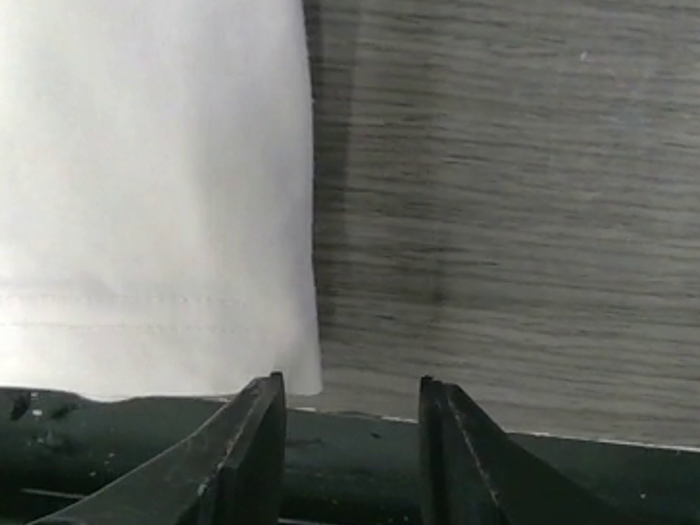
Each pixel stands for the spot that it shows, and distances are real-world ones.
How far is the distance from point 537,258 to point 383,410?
0.159 ft

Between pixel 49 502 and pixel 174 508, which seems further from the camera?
pixel 49 502

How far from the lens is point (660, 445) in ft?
0.543

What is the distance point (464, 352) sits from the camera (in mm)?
162

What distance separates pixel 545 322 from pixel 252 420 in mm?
70

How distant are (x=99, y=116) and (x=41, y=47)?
0.015m

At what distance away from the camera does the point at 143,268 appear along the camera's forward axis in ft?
0.493

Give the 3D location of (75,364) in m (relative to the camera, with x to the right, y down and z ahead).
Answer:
(-0.057, 0.021, 0.157)

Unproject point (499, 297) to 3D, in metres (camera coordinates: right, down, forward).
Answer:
(0.031, 0.007, 0.157)

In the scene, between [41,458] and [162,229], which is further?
[41,458]

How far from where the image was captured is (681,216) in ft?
0.483

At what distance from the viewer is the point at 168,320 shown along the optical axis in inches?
6.02

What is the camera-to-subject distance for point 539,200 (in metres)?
0.149

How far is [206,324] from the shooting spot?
0.152 m

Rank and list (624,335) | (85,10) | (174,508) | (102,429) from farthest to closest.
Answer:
1. (102,429)
2. (624,335)
3. (85,10)
4. (174,508)

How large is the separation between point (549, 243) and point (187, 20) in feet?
0.263

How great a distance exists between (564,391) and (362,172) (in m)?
0.065

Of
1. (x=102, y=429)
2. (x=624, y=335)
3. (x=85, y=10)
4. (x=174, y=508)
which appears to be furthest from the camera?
(x=102, y=429)

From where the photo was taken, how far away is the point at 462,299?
6.20 inches

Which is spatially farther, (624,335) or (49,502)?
(49,502)

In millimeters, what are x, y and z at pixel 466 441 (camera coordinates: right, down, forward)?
(17, 26, 107)

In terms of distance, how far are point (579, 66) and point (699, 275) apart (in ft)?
0.162

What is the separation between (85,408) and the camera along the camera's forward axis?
19.3cm
